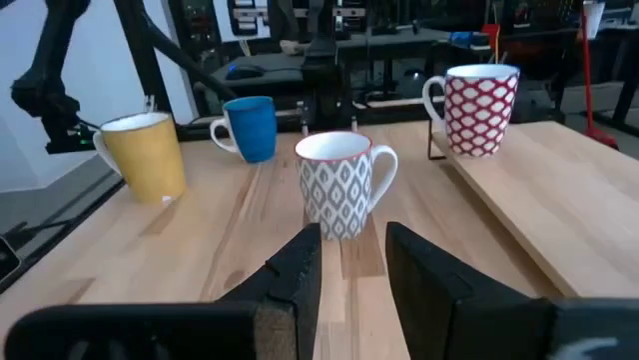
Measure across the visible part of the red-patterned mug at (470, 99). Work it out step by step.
Real size ≈ 12.0 cm
Edge pixels: (470, 65), (470, 155)
Size in pixels = 155 - 65 = 90 px
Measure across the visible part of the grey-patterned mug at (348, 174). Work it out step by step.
Real size ≈ 11.9 cm
Edge pixels: (341, 131), (358, 233)
Size in pixels = √((358 - 341)² + (233 - 131)²) = 103 px
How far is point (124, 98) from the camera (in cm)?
283.5
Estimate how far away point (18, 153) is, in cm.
238.1
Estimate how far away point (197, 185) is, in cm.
52.6
